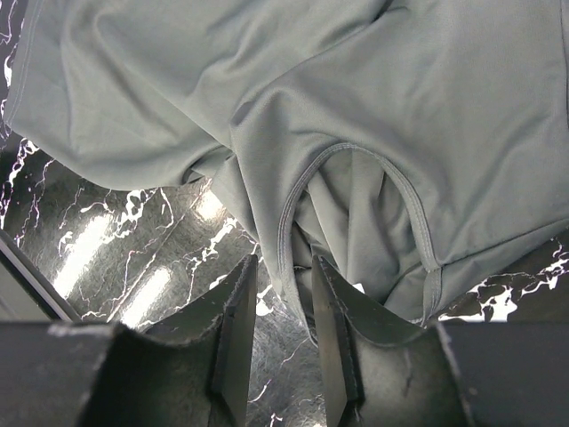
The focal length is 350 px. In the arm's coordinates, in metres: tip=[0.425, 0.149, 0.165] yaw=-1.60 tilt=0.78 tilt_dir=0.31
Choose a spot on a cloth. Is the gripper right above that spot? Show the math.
Cloth: at (382, 137)
Going straight down, the gripper lands at: (338, 219)
Gap right in the picture ≈ 0.031 m
Gap up in the picture ≈ 0.061 m
Picture right, in the arm's axes = (cos(yaw), sin(yaw)) = (cos(-1.60), sin(-1.60)) = (-0.029, -1.000)
Picture up, in the arm's axes = (-sin(yaw), cos(yaw)) = (1.000, -0.029)
Move = gap right × picture right + gap up × picture up = 0.031 × (-0.029, -1.000) + 0.061 × (1.000, -0.029) = (0.060, -0.033) m
Target = tip + move = (0.425, 0.149) + (0.060, -0.033) = (0.485, 0.116) m
Length of the move = √(0.060² + (-0.033)²) = 0.068 m
Lined up (within 0.02 m)? 0.068 ≥ 0.02, so no
